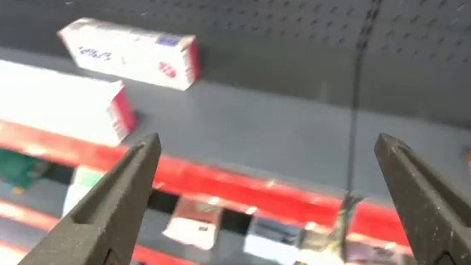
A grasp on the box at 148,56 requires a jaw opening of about 2.8 in.
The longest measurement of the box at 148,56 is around 8.0 in.
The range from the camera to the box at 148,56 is 14.7 in.
